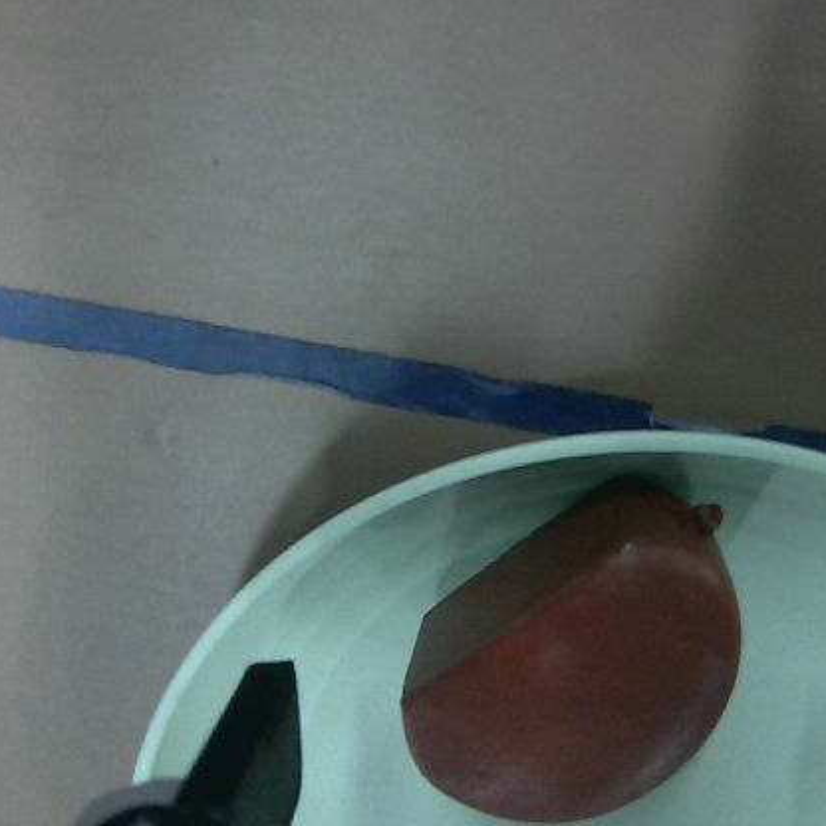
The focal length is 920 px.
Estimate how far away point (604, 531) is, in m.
0.16
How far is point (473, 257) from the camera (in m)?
0.17
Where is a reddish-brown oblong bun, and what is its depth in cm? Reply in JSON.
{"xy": [572, 672], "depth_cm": 15.0}
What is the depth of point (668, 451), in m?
0.16
